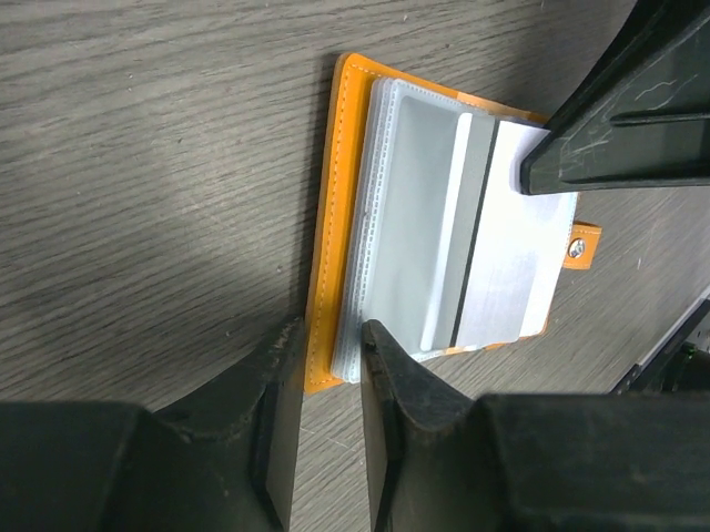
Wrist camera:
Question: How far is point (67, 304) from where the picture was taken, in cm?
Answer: About 10.6 centimeters.

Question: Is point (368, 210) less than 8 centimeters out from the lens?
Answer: No.

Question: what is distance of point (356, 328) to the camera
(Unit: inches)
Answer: About 6.1 inches.

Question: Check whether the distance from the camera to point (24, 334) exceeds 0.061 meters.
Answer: Yes.

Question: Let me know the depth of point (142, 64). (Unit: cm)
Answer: About 10.5 centimeters.

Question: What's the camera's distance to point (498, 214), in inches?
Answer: About 7.1 inches.

